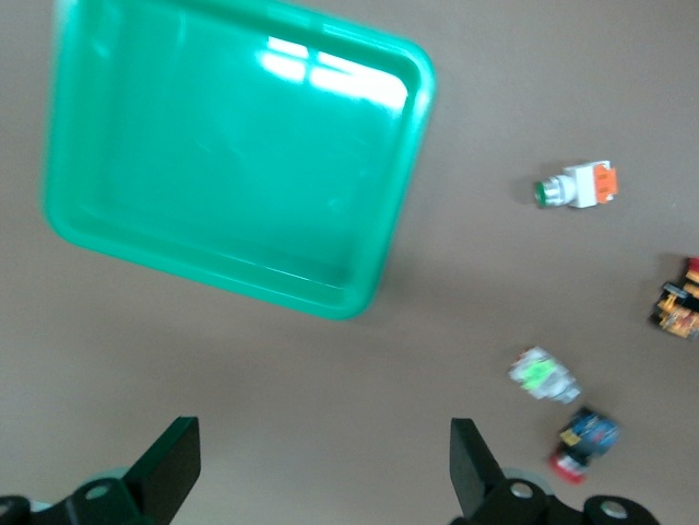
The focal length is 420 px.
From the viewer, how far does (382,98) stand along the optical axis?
39.6cm

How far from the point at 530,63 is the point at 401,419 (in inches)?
15.19

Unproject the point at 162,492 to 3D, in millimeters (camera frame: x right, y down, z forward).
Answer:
(-55, 65, 121)

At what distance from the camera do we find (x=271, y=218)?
16.92 inches

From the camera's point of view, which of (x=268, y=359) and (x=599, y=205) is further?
(x=268, y=359)

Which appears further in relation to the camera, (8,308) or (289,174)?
(8,308)

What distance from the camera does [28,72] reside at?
1.341ft

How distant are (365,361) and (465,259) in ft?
0.50

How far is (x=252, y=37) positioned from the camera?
38.9 centimetres

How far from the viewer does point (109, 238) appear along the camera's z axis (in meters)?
0.42

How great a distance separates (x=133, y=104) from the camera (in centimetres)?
40.9

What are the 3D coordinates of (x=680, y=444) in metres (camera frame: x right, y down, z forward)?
(0.367, 0.198, 0.470)

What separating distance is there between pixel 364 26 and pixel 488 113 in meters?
0.14

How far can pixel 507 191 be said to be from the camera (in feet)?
1.35

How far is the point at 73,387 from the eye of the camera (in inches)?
19.34

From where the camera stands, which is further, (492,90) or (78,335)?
(78,335)

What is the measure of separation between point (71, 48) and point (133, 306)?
25.4 cm

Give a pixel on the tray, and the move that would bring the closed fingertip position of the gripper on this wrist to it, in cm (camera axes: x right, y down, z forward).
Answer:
[218, 153], offset (-12.2, -17.4, 25.2)
